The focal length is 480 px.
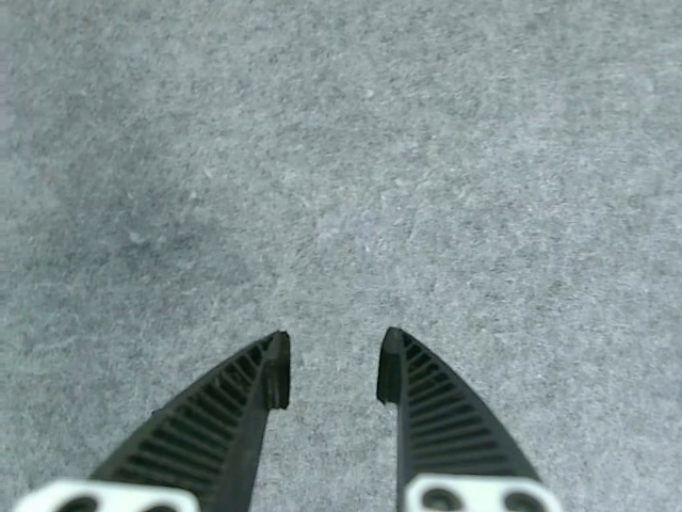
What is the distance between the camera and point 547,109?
0.256 metres

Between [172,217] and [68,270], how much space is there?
0.066 meters

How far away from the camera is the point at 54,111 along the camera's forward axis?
285 mm

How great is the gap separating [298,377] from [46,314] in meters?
0.148

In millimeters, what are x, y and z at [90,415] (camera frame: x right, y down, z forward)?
(-135, 91, 269)

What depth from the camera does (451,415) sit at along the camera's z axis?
3.72 inches

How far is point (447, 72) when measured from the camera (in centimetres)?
26.4

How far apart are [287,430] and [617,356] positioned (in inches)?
6.76

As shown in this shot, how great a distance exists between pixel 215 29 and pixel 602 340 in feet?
0.877

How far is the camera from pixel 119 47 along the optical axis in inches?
11.15

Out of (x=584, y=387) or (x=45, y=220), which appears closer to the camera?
(x=584, y=387)

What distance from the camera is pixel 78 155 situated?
0.282 m

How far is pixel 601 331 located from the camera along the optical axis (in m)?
0.243

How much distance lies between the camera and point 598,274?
0.246m

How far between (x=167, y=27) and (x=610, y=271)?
10.87 inches

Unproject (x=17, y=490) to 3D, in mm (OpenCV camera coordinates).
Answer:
(-176, 133, 267)

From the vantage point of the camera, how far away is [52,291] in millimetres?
276

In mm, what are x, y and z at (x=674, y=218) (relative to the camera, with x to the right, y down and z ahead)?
(170, -16, 244)

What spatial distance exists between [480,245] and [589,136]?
0.262ft
